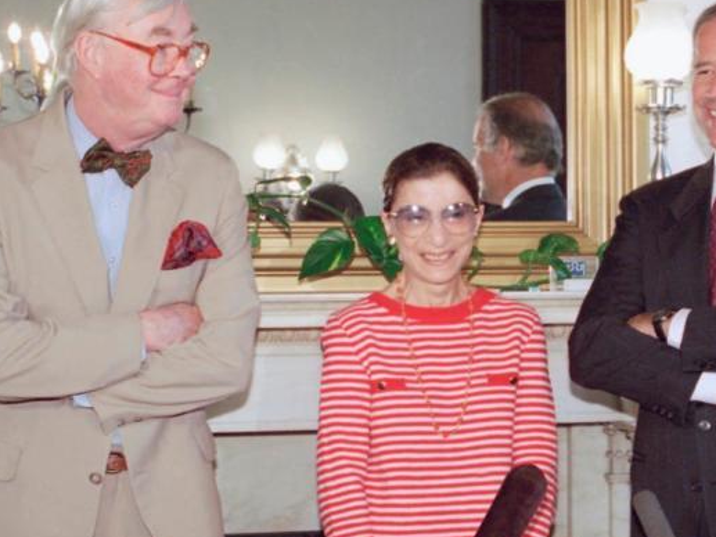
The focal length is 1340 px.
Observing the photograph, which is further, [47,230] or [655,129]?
[655,129]

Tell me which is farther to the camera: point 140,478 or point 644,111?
point 644,111

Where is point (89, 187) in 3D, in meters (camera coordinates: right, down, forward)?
(-0.47, -0.14, 2.38)

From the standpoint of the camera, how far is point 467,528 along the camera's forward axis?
228 centimetres

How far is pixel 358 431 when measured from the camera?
2309mm

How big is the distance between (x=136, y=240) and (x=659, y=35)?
4.89 ft

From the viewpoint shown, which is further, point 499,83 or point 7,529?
point 499,83

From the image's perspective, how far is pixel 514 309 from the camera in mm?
2442

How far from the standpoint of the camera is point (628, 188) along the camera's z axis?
3430mm

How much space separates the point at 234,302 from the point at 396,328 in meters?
0.30

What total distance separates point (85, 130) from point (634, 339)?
1.06 m

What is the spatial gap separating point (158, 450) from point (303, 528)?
1119 mm

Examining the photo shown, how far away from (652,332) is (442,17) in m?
1.33

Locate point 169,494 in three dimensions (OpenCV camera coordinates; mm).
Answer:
(-326, 393, 2332)

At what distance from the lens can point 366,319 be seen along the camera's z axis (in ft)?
7.84

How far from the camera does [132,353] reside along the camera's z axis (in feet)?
7.44

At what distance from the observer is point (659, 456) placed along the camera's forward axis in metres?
2.41

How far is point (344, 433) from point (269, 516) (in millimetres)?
1157

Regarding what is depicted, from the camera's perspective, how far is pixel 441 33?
3473mm

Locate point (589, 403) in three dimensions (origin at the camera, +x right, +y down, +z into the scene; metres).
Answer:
(0.57, 0.33, 3.25)

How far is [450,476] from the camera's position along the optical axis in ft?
7.55
